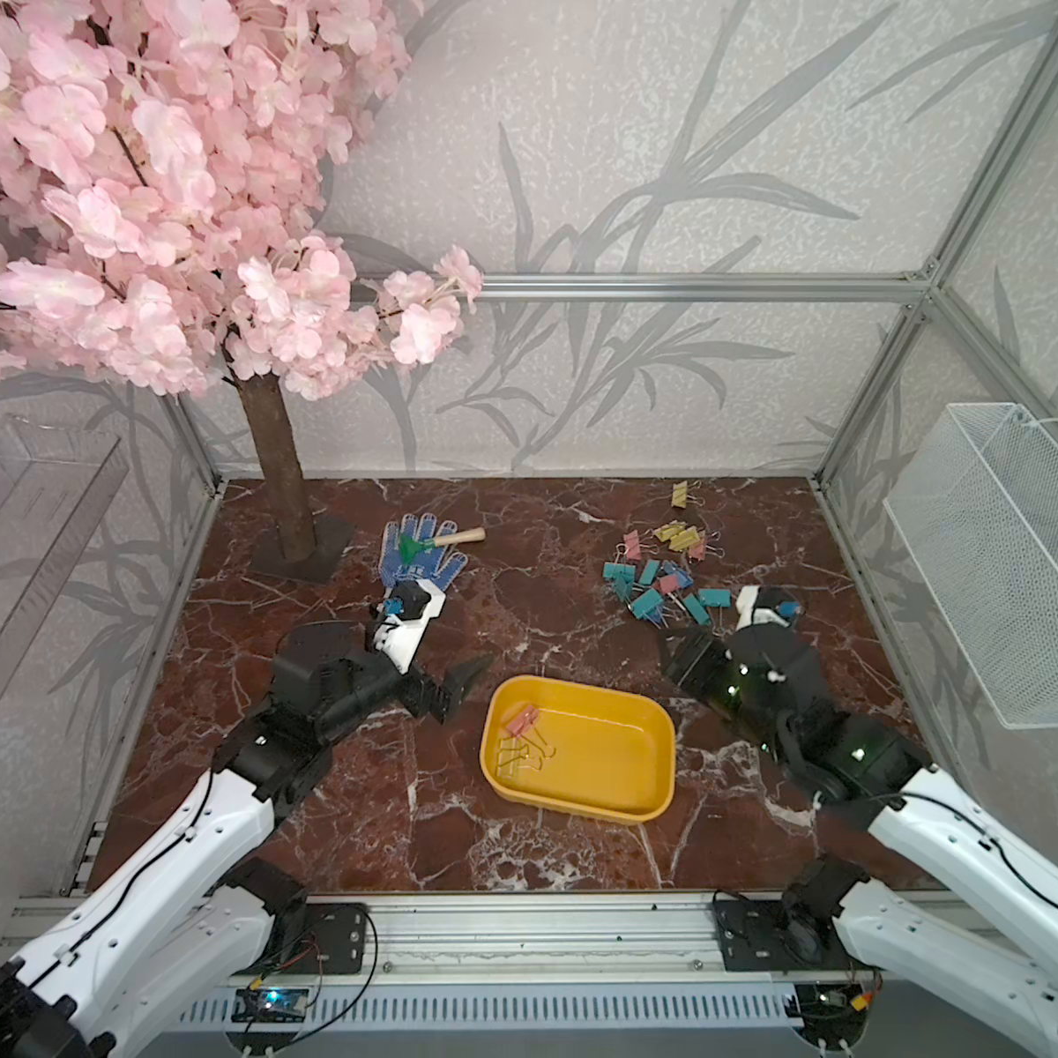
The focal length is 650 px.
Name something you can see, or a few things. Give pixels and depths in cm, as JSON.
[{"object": "yellow plastic storage tray", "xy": [618, 748], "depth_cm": 89.8}, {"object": "blue binder clip", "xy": [669, 569], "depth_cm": 105.7}, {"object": "teal binder clip", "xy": [622, 577], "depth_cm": 102.8}, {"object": "green wooden-handled garden tool", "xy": [411, 547], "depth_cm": 111.6}]
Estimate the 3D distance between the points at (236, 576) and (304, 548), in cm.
12.6
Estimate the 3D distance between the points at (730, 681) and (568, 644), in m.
0.38
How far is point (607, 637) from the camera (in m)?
1.01
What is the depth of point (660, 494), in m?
1.21
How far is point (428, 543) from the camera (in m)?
1.11
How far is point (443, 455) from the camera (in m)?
1.24
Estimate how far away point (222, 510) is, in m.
1.19
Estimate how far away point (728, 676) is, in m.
0.65
